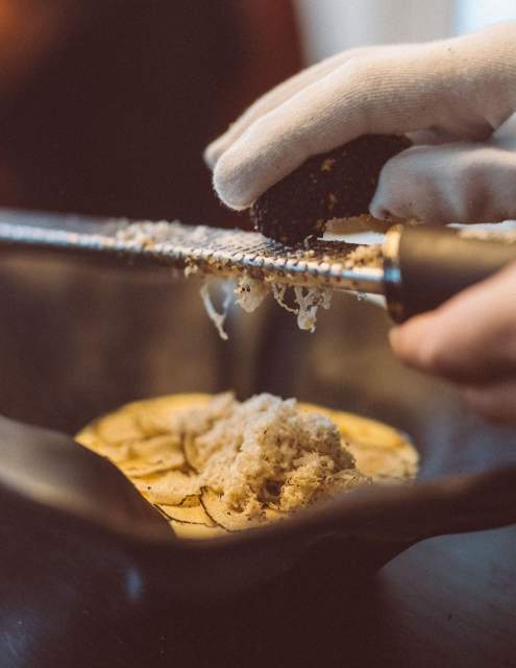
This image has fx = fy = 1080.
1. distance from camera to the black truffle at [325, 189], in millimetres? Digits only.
283
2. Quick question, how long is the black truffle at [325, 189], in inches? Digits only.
1.8
